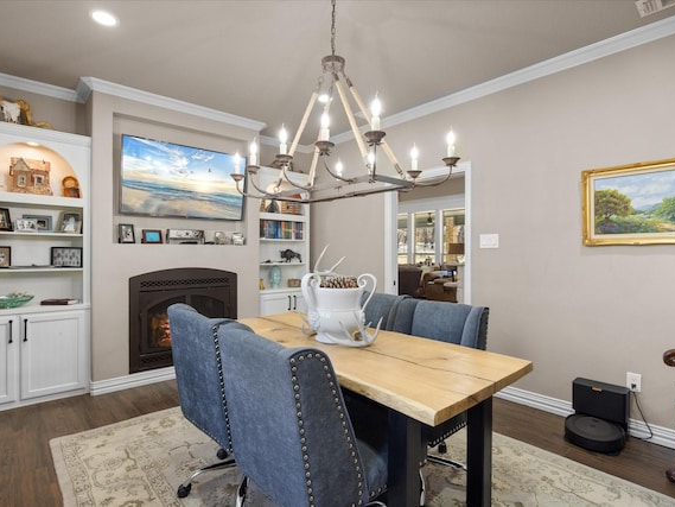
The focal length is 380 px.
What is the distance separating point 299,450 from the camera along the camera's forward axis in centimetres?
115

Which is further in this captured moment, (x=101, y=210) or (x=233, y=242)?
(x=233, y=242)

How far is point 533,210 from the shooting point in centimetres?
305

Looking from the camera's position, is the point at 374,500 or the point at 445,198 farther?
the point at 445,198

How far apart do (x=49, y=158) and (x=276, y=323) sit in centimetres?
270

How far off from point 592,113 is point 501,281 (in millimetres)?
1418

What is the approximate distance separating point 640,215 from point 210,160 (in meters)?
3.72

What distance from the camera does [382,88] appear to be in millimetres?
3368

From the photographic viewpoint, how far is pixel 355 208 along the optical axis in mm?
4554

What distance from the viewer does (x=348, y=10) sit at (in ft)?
7.49

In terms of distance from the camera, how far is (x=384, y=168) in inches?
166

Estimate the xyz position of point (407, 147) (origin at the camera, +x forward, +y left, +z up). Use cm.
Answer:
(399, -73, 110)

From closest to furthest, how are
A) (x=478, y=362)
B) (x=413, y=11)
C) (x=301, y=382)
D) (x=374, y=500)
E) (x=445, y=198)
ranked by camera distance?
(x=301, y=382), (x=374, y=500), (x=478, y=362), (x=413, y=11), (x=445, y=198)

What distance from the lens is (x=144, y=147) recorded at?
3599 millimetres

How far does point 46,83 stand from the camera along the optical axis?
3334mm

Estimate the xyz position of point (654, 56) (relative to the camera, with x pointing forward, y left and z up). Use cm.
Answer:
(249, -207, 129)

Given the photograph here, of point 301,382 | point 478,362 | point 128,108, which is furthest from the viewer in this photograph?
point 128,108

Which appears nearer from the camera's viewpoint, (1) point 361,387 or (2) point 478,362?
(1) point 361,387

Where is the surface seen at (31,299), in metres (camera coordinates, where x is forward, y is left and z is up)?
(3.23, 2.58, -0.39)

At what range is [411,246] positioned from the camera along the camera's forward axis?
29.4 feet

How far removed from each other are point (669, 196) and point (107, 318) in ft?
14.3

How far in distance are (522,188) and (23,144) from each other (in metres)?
4.15

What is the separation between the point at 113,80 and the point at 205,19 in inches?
53.6
